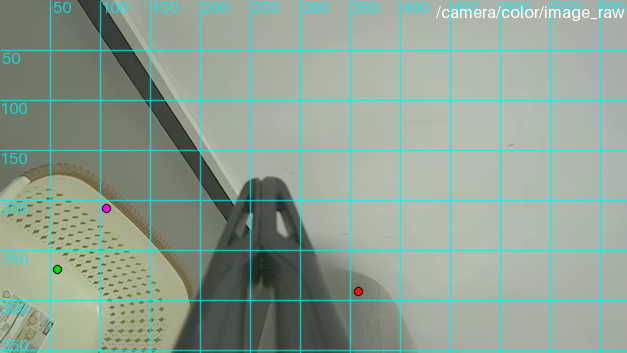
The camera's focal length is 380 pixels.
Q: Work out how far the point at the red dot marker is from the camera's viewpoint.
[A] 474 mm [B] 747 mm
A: B
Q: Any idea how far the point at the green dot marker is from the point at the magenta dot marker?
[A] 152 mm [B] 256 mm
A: A
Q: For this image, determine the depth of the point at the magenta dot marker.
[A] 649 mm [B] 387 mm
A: B
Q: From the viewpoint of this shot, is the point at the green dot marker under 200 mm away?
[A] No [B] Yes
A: A
